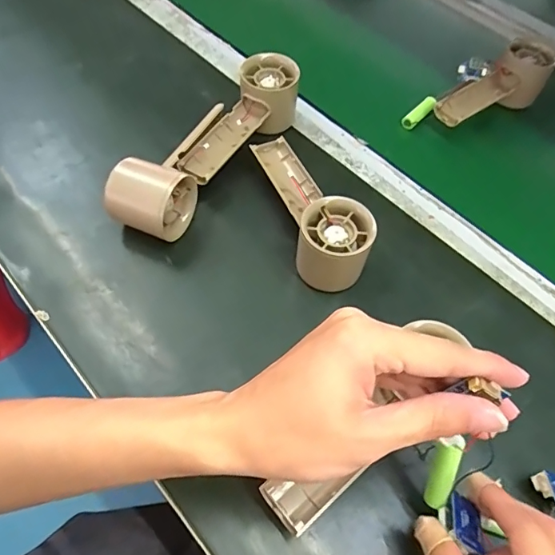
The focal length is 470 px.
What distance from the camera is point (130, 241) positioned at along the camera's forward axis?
403 mm

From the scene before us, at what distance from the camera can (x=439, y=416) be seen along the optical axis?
0.669 feet

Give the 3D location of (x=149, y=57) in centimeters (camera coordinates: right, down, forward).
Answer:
(-14.2, -24.4, 52.0)

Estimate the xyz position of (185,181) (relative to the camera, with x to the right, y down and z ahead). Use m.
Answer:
(-0.077, -0.080, 0.395)

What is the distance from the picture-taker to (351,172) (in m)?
0.467

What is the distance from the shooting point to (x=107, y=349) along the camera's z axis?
0.349 meters

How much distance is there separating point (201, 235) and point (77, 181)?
0.129 metres

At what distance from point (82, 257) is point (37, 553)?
0.932 ft

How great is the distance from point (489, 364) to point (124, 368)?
0.807 ft

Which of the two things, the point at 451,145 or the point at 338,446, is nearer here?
the point at 338,446

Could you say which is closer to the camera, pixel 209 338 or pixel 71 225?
pixel 209 338

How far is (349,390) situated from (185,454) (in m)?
0.082

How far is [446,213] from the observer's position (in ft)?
1.433

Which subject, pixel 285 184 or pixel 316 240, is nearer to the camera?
pixel 316 240

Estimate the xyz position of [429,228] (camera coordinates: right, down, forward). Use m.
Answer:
(0.140, -0.045, 0.432)

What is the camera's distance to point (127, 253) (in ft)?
1.296

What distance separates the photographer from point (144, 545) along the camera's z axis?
451 millimetres

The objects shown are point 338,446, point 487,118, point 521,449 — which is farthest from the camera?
point 487,118

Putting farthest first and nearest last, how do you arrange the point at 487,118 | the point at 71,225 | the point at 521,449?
1. the point at 487,118
2. the point at 71,225
3. the point at 521,449

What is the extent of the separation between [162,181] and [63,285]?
0.378 feet

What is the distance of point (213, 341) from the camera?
1.185 ft

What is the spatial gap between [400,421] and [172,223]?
0.881ft

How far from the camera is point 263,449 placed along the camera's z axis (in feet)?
0.677
